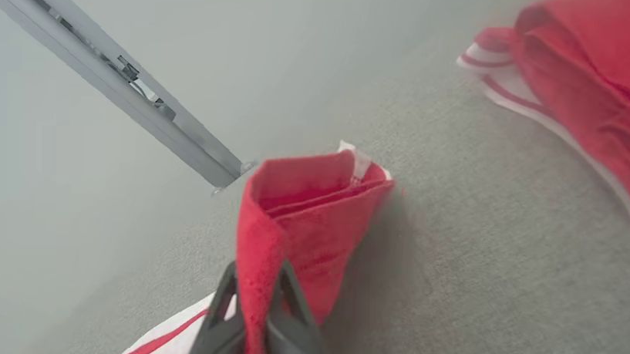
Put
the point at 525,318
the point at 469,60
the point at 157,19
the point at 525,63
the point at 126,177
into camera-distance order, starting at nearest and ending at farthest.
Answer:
the point at 525,318
the point at 525,63
the point at 469,60
the point at 157,19
the point at 126,177

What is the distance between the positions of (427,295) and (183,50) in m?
0.53

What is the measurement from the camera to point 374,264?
198 millimetres

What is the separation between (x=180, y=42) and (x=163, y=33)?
0.083 ft

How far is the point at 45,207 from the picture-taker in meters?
0.67

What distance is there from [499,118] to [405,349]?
0.434 feet

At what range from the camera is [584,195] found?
163 millimetres

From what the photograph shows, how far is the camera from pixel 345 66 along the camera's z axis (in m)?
0.62

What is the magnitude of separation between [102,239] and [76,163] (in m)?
0.18

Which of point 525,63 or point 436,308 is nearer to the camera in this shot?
point 436,308

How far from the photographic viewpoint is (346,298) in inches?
7.58

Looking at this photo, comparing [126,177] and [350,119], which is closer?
[350,119]

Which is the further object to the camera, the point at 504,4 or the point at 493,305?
the point at 504,4

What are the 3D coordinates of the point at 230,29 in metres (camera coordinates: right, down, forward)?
(-0.122, -0.209, 0.566)

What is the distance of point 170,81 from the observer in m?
0.60

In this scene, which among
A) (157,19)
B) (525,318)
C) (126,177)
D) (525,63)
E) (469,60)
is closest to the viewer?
(525,318)

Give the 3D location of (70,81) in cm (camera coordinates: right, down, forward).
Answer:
(-38.1, -15.3, 56.9)

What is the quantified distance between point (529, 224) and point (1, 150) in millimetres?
765

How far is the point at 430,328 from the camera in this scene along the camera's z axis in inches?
6.22

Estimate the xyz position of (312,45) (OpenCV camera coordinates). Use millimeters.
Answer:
(-6, -189, 591)

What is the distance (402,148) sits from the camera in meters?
0.25

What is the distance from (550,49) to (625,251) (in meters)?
0.10

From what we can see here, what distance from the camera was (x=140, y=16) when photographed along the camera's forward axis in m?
0.54
